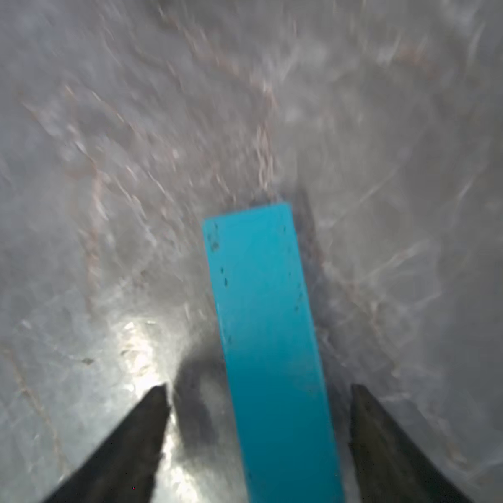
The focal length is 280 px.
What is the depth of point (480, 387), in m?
0.091
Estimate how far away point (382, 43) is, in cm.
9.8
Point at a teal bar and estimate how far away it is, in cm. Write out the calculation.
Position in the image: (276, 379)
Endpoints: (226, 368), (318, 351)
Span in the image = √((318 - 226)² + (368 - 351)²) = 94 px
Physical span ≈ 2.6 cm
Depth = focal length · physical span / span in the image = 280 · 2.6 / 94 = 7.7 cm
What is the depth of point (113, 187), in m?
0.103
